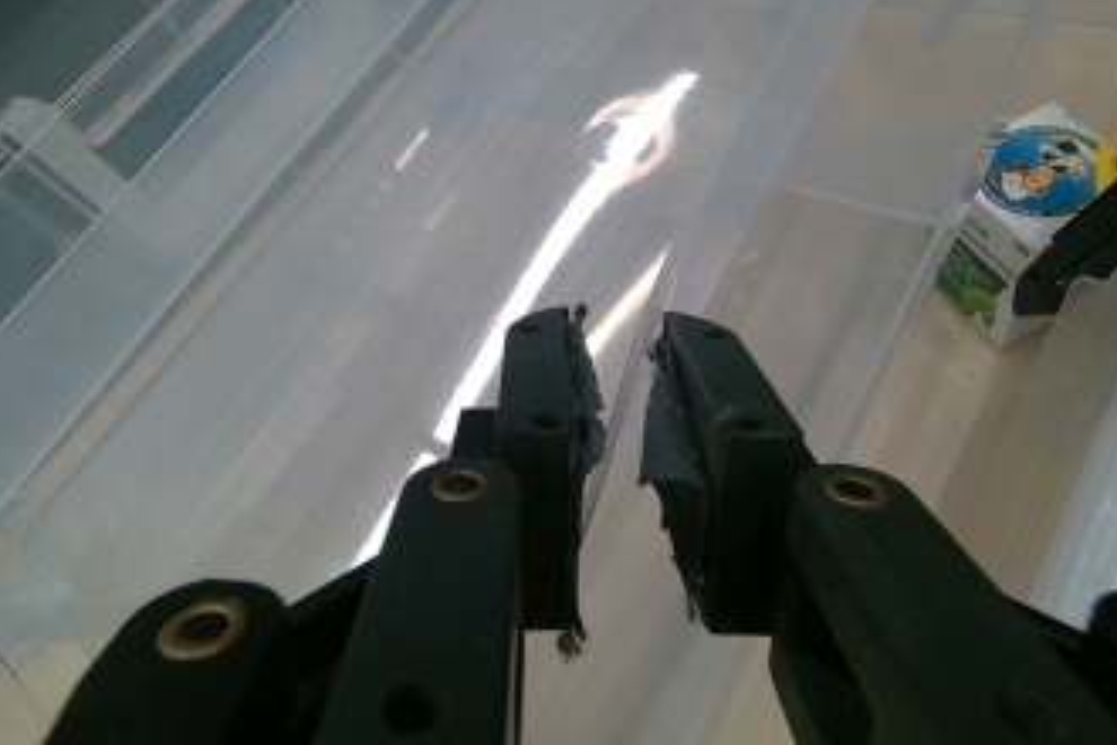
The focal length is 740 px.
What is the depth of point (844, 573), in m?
0.061
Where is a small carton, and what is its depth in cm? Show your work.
Pixel: (1023, 221)
Opposite edges: (979, 325), (1067, 112)
Size in pixels = √((1067 - 979)² + (325 - 112)²) = 230 px
Real size ≈ 7.8 cm
Depth = focal length × real size / size in pixels = 740 × 7.8 / 230 = 25.1 cm
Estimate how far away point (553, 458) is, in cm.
7.8
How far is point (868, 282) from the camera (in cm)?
30.9
